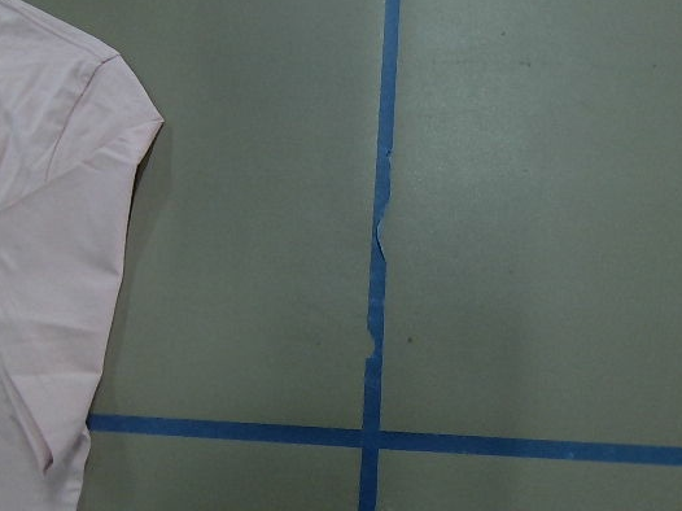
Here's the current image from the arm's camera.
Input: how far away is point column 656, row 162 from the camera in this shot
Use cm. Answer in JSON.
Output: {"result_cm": 37.1}
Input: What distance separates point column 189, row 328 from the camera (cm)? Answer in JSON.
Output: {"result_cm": 36.9}
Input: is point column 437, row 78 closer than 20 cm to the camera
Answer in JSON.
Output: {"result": false}
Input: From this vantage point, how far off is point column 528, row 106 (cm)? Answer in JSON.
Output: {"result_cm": 38.6}
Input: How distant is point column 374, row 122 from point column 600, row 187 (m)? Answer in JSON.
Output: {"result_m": 0.148}
